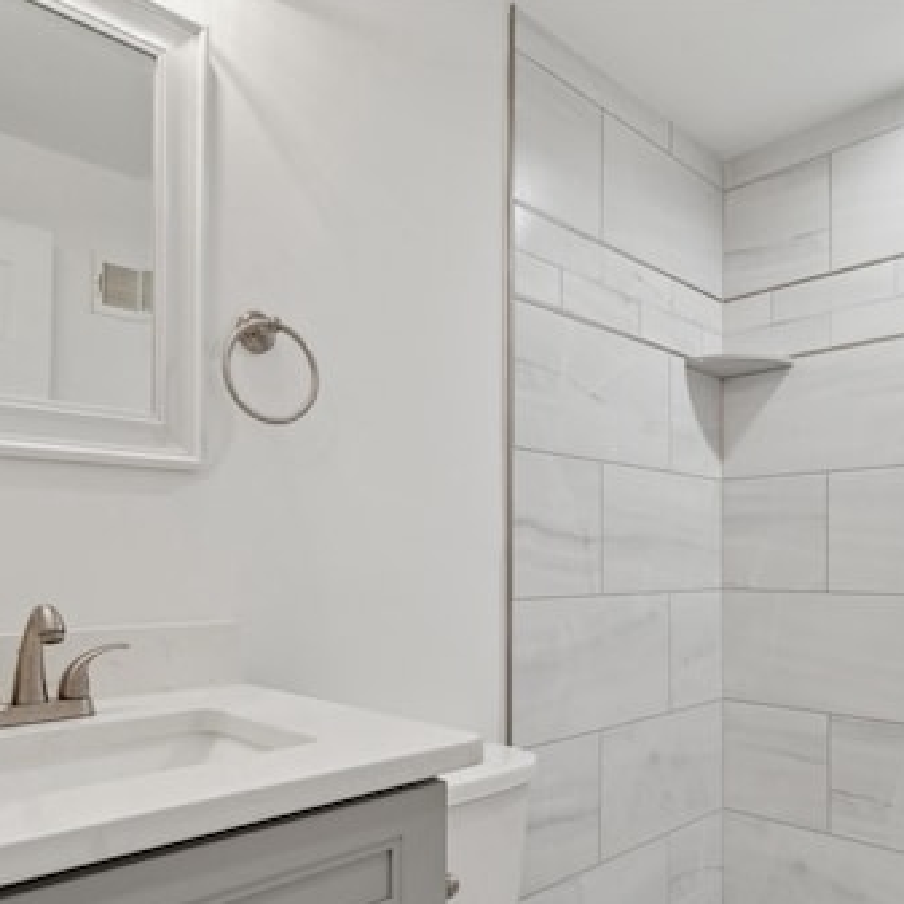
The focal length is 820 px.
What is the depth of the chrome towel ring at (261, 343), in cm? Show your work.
Opposite edges: (269, 313), (269, 426)
Physical span ~ 18.5 cm
Span in pixels = 426 - 313 = 113 px
Distance = focal length * physical span / span in pixels = 820 * 18.5 / 113 = 134.2 cm
